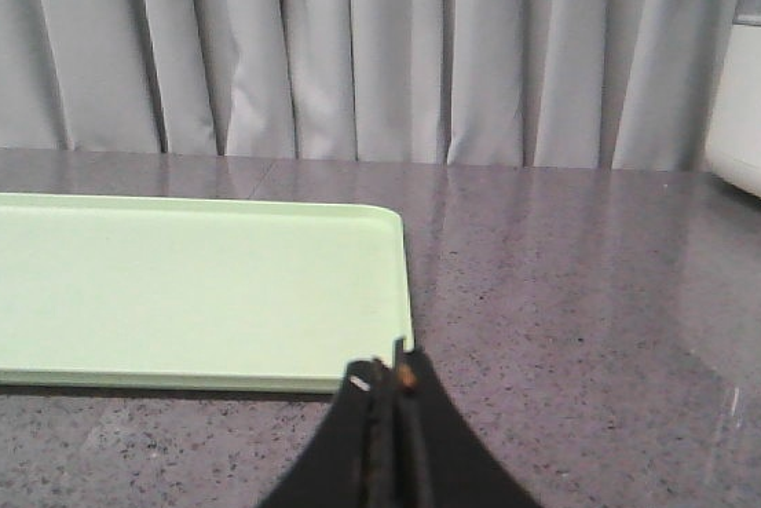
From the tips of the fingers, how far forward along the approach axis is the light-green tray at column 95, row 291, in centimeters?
Close to 27.4 centimeters.
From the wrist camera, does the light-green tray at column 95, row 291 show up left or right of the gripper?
Going by the photo, left.
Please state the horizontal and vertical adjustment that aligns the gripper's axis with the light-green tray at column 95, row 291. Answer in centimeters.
You'd move 17.6 centimeters to the left and 11.3 centimeters down.
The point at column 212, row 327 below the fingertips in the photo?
No.
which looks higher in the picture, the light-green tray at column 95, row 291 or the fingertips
In the picture, the light-green tray at column 95, row 291 appears higher than the fingertips.
